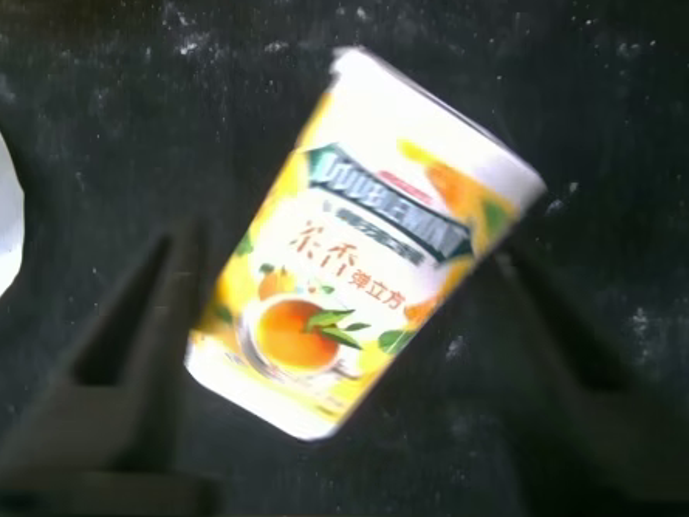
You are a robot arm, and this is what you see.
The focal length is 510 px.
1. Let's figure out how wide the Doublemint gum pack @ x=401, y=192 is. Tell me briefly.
The real width of the Doublemint gum pack @ x=401, y=192 is roughly 4.0 centimetres.
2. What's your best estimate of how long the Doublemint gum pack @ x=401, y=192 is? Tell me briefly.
The physical length of the Doublemint gum pack @ x=401, y=192 comes to roughly 7.7 centimetres.
